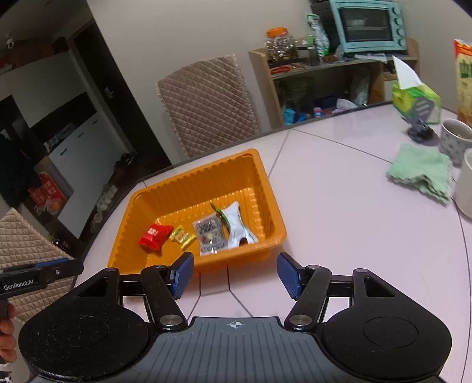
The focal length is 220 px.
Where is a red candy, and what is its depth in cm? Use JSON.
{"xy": [156, 234], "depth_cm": 37.9}
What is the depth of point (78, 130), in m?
2.03
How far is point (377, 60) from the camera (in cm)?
71.4
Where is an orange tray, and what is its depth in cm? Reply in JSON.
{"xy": [180, 200], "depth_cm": 43.5}
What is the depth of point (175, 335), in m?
0.05
